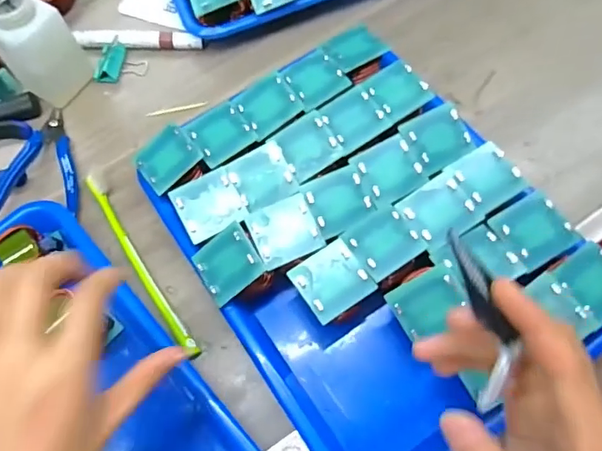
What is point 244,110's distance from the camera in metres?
0.40

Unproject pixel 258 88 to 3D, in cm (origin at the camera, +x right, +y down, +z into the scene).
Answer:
(-3.5, -11.3, 40.1)

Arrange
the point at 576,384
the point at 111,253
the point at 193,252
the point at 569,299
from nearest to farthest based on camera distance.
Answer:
the point at 576,384, the point at 569,299, the point at 193,252, the point at 111,253

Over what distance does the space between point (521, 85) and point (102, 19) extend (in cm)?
43.2

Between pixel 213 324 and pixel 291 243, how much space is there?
0.09 meters

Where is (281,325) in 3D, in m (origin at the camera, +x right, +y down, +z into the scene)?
(-0.015, 0.077, 0.364)

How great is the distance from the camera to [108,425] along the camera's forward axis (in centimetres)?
23.4

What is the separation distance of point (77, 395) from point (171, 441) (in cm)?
14.1

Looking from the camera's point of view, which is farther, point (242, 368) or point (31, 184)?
point (31, 184)

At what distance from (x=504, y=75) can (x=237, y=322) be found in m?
0.34

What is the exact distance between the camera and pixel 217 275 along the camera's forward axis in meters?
0.34

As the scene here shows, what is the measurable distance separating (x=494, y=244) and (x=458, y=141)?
89 millimetres

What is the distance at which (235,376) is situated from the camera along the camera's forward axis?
362mm

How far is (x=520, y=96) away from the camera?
465 mm

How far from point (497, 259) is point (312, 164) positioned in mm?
149

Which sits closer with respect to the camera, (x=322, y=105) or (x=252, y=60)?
(x=322, y=105)

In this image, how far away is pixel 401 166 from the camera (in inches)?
14.55

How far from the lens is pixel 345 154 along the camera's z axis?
37.9 centimetres

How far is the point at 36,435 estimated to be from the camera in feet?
0.67

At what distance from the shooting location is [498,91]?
465mm

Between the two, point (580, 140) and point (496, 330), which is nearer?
point (496, 330)

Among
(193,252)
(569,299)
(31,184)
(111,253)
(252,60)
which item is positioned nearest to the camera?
(569,299)

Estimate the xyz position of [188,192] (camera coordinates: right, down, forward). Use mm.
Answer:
(-85, -24, 361)
